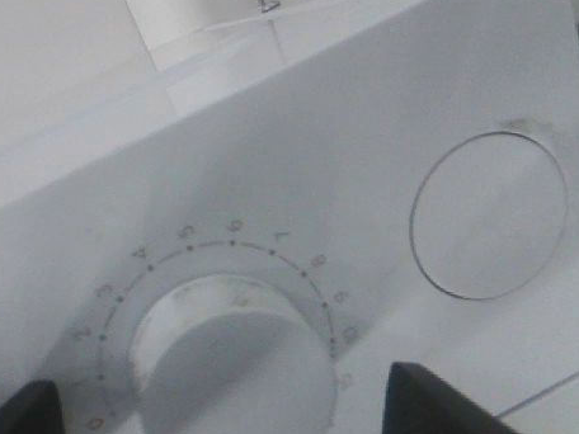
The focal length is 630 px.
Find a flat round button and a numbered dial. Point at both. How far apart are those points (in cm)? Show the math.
Flat round button: at (489, 215), depth ≈ 13.1 cm
Numbered dial: at (232, 378), depth ≈ 11.3 cm
Gap across the image ≈ 6.1 cm
Depth gap = 13.1 − 11.3 = 1.8 cm
Total distance = √(gap across the image² + depth gap²) = √(6.1² + 1.8²) = 6.4 cm
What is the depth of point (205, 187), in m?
0.12
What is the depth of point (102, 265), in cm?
11.9
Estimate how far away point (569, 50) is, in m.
0.12
